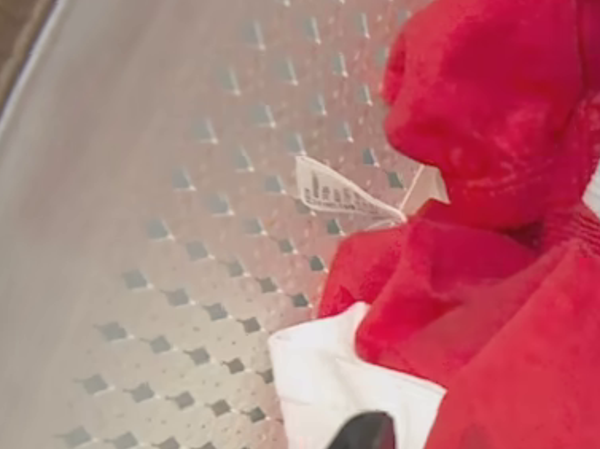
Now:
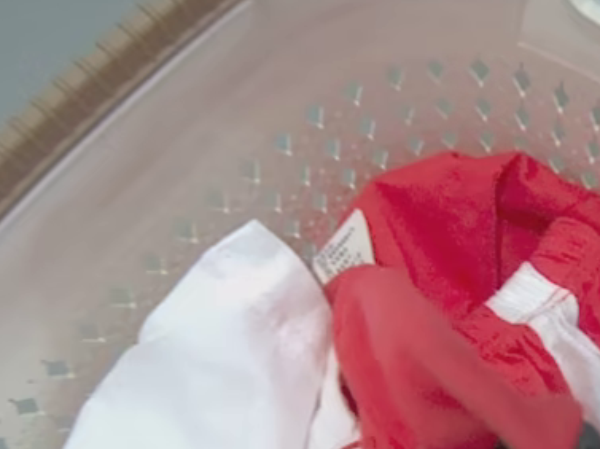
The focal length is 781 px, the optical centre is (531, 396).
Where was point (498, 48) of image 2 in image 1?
out of view
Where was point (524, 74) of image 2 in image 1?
out of view
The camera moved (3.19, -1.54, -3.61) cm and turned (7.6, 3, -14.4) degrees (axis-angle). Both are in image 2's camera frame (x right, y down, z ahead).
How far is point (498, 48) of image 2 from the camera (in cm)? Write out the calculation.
In image 1: out of view, so can't triangulate
Depth by eye ≈ 21.6 cm
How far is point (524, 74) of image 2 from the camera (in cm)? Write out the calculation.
In image 1: out of view, so can't triangulate
Depth by eye ≈ 22.3 cm
